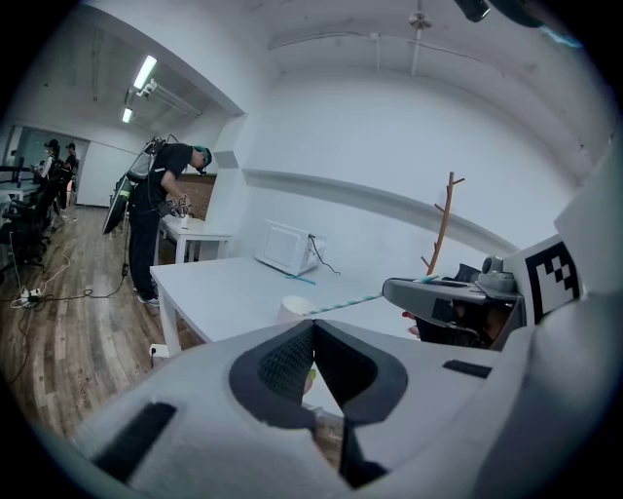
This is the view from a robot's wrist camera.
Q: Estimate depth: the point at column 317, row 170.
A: 118.9 centimeters
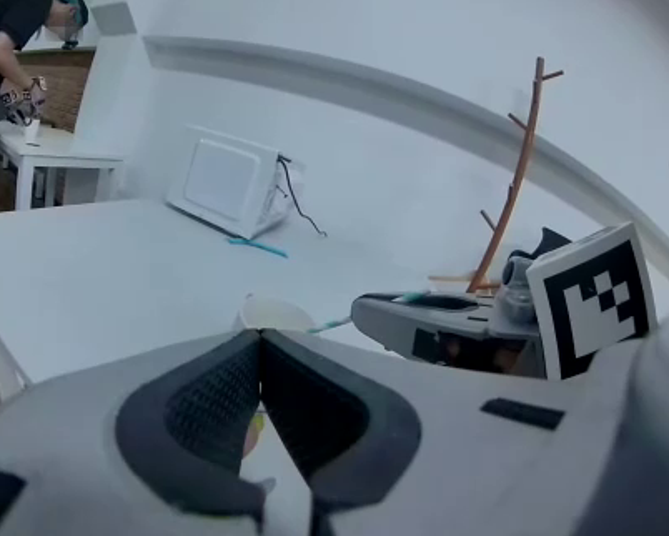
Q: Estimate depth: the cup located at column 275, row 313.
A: 25.5 centimeters
